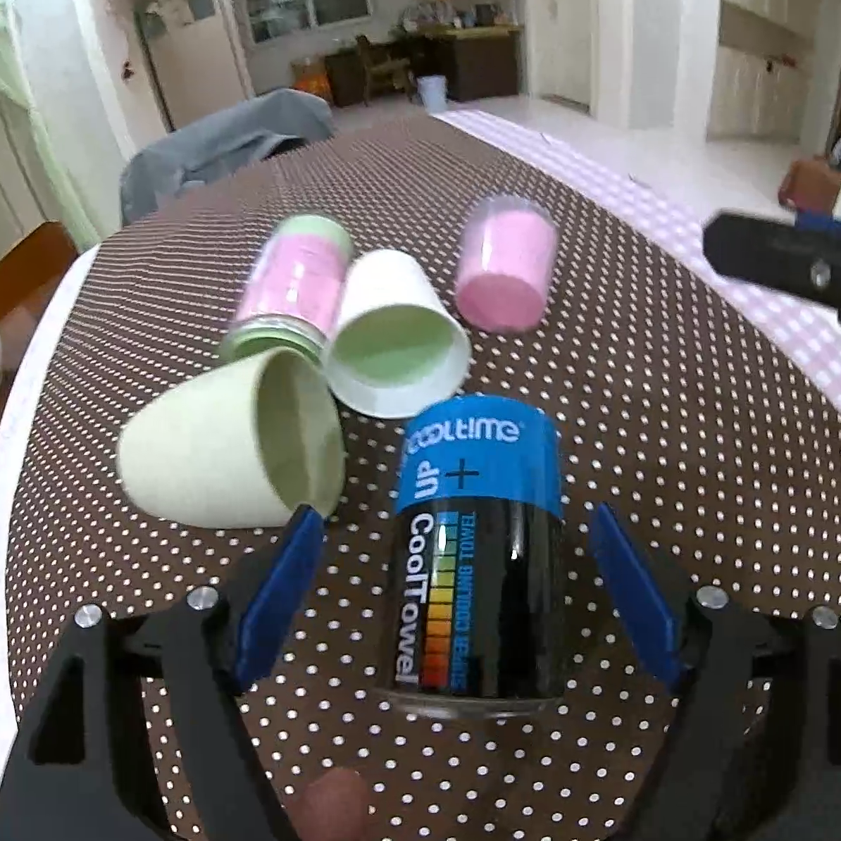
Operator: Seen from behind a backlit sign showing this photo, does the pink jar at (507, 254) appear to the right or left of the white cup at (241, 445)?
(A) left
(B) right
Robot: (A)
Operator: From the camera's view, is the claim 'the pink jar at (507, 254) is not right of the white cup at (241, 445)' mistaken?
(A) no
(B) yes
Robot: (B)
Operator: Is the claim 'the white cup at (241, 445) is nearer the camera than the pink jar at (507, 254)' false?
(A) no
(B) yes
Robot: (A)
